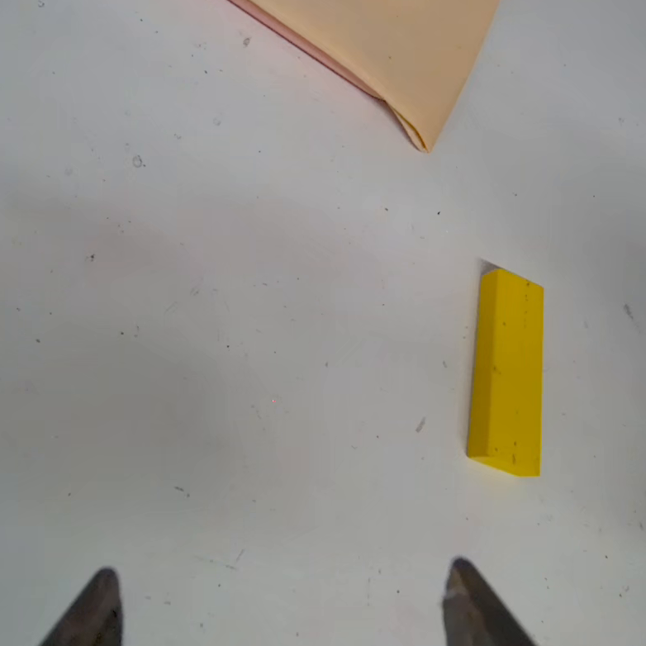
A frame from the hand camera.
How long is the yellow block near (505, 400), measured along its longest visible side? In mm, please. 91 mm
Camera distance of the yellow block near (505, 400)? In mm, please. 257 mm
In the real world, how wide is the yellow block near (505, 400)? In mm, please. 33 mm
